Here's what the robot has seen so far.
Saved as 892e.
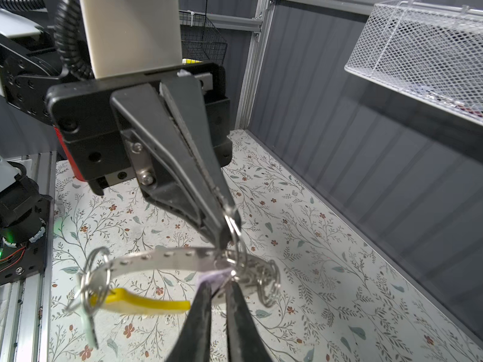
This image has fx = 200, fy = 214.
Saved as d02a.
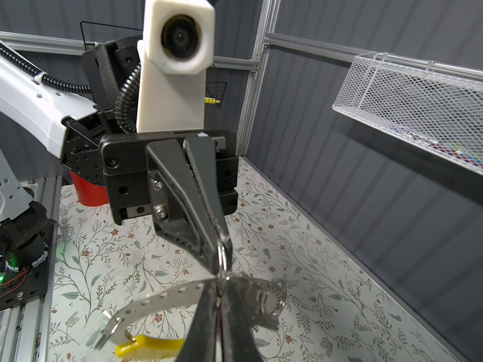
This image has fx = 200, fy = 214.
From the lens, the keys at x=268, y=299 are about 0.110 m away.
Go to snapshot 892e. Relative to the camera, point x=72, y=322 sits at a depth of 0.324 m.
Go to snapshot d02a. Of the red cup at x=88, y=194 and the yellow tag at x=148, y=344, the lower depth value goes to the yellow tag.
